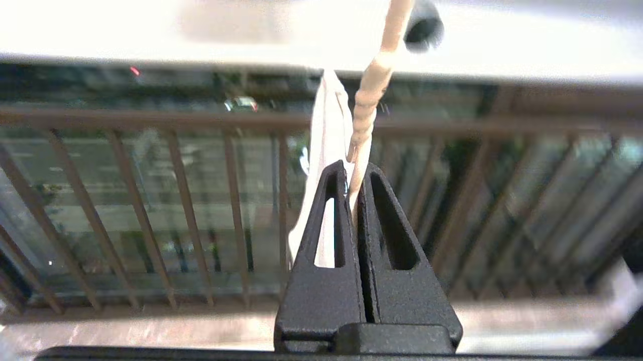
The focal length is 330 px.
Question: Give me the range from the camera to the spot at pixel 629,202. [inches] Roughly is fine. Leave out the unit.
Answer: 41

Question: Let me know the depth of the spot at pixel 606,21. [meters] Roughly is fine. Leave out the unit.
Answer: 0.72

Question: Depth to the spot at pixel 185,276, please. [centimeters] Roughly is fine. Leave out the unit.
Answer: 112

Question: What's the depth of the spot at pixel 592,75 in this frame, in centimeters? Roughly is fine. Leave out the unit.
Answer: 80

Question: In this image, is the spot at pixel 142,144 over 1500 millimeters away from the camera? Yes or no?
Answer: no

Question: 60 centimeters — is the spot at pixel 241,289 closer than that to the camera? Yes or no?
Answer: no

